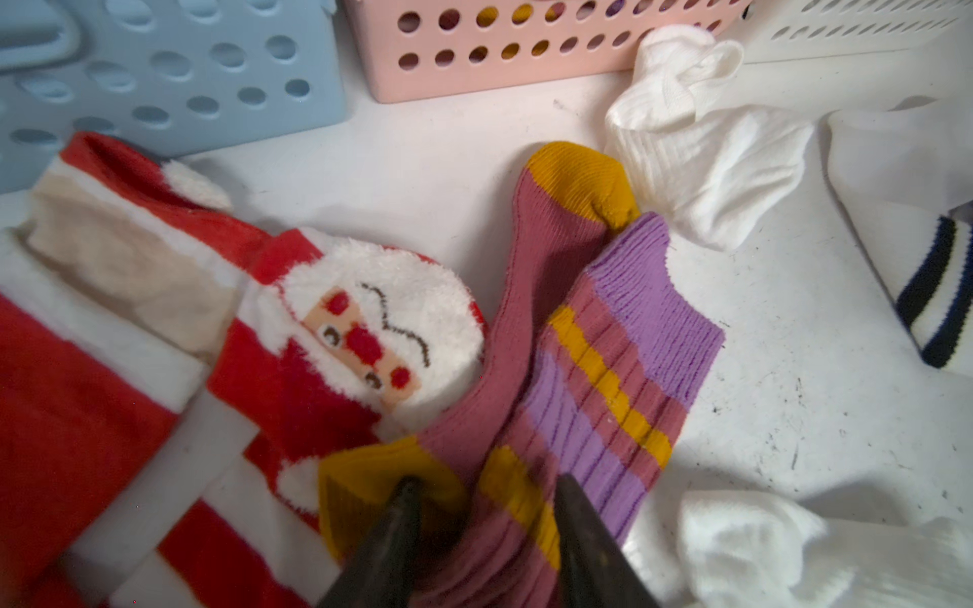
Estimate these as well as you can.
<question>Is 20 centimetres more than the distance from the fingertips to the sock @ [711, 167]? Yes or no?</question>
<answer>Yes</answer>
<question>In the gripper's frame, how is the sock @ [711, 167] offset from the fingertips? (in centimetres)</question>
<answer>Right 9.0 centimetres, up 7.0 centimetres and forward 8.1 centimetres</answer>
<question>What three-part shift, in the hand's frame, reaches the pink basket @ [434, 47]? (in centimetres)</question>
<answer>Left 1.9 centimetres, up 10.9 centimetres and forward 9.6 centimetres</answer>
